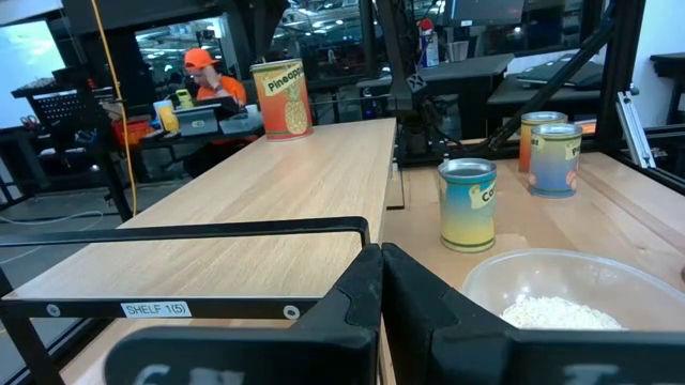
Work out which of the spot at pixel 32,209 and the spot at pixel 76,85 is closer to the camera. spot at pixel 76,85
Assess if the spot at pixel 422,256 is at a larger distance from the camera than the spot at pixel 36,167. no
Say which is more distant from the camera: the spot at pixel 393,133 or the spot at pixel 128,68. spot at pixel 128,68
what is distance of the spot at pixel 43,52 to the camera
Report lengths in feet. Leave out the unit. 10.3
